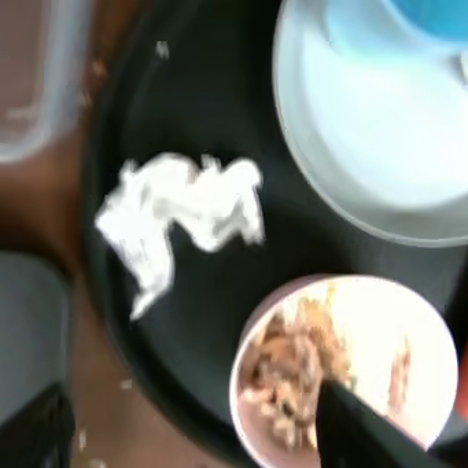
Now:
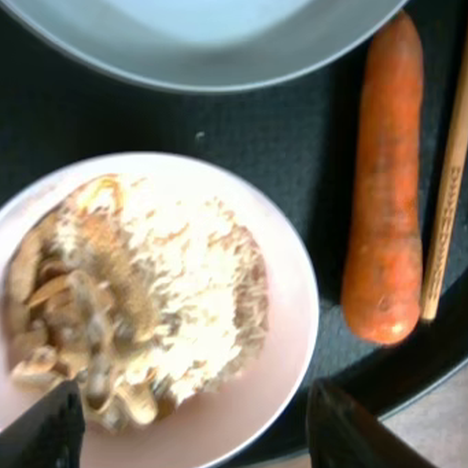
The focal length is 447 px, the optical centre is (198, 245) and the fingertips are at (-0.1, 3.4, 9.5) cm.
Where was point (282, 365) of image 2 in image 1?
[416, 428]
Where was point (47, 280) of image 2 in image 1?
[273, 337]
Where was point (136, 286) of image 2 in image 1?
[336, 354]
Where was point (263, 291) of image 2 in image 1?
[406, 374]
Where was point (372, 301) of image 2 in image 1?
out of view
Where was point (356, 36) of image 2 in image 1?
out of view
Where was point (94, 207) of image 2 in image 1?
[312, 299]
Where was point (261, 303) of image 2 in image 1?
[404, 382]
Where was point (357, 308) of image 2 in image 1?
out of view
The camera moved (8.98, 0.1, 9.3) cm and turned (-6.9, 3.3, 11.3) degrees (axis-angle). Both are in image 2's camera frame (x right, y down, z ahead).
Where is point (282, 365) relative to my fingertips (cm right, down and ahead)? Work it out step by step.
Same point in image 1: (416, 428)
Lens distortion: small
With the camera's turn undone = (416, 428) rotated by (6.9, -3.3, -11.3) degrees = (403, 324)
Shift in x = 403 − 282 = 121 px
Pixels from centre = 403 − 198 = 205 px
Depth = (focal length × move right − pixels from centre × move ahead) / shift = (447 × 8.98 − 205 × 9.3) / 121 = (4014.06 − 1906.5) / 121 = 2107.56 / 121 = 17.4 cm
Right of the camera = (x − centre x) × depth / focal length = (282 − 198) × 17.4 / 447 = 3.3 cm
Down from the camera = (y − centre y) × depth / focal length = (365 − 245) × 17.4 / 447 = 4.7 cm
From the fingertips = (right, down, depth) − fingertips = (3.3, 4.7, 17.4) − (-0.1, 3.4, 9.5) = (3.4, 1.3, 7.9) cm
Between the fingers? no
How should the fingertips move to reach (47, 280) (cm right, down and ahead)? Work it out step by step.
Same point in image 1: (273, 337)
Lens distortion: small
With the camera's turn undone = (273, 337) rotated by (6.9, -3.3, -11.3) degrees = (257, 268)
Shift in x = 257 − 47 = 210 px
Pixels from centre = 257 − 198 = 59 px
Depth = (focal length × move right − pixels from centre × move ahead) / shift = (447 × 8.98 − 59 × 9.3) / 210 = (4014.06 − 548.7) / 210 = 3465.36 / 210 = 16.5 cm
Right of the camera = (x − centre x) × depth / focal length = (47 − 198) × 16.5 / 447 = -5.6 cm
Down from the camera = (y − centre y) × depth / focal length = (280 − 245) × 16.5 / 447 = 1.3 cm
From the fingertips = (right, down, depth) − fingertips = (-5.6, 1.3, 16.5) − (-0.1, 3.4, 9.5) = (-5.5, -2.1, 7.0) cm
Between the fingers? no
